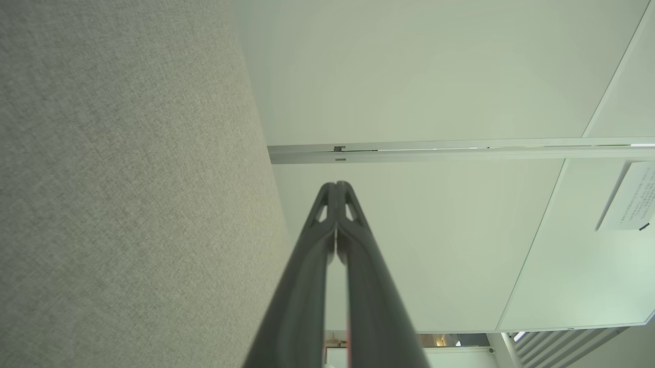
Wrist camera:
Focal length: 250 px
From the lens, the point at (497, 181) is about 709 mm away.
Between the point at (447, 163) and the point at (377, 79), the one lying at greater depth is the point at (447, 163).
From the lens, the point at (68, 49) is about 124 mm away.
